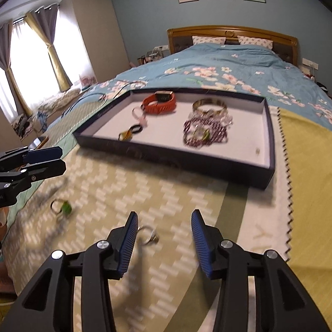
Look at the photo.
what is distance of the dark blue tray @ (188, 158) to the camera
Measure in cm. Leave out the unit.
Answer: 15.6
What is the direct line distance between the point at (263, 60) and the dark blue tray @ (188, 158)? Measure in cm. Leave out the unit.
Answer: 167.8
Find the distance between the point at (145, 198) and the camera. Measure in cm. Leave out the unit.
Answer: 15.8
